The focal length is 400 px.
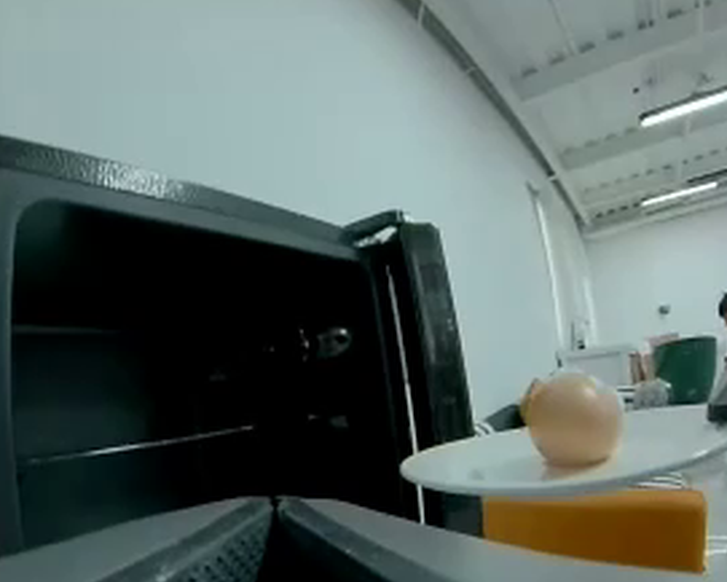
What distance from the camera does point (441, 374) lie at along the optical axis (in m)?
0.417

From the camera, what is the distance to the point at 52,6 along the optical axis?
0.502 meters

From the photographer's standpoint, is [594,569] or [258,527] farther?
[258,527]

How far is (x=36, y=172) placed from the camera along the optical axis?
19.4 centimetres

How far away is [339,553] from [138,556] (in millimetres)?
43

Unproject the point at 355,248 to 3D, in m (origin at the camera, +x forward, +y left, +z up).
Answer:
(0.451, 0.008, 0.048)

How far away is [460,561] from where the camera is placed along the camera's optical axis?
0.073 m

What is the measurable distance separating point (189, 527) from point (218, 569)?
0.012 metres

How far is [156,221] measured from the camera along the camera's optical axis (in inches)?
10.42

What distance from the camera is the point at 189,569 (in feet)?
0.219

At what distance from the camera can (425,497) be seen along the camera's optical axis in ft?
1.253

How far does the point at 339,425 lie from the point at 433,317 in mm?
159

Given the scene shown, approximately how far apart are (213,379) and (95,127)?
465 millimetres

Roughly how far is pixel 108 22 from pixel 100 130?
0.830ft

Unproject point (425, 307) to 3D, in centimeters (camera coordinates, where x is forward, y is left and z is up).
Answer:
(43.6, -6.6, -1.7)

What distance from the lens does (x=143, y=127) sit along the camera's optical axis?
0.624 meters

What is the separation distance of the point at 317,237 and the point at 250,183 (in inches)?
18.48

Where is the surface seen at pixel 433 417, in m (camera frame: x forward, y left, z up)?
(0.396, -0.071, -0.124)

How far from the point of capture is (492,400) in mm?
1557
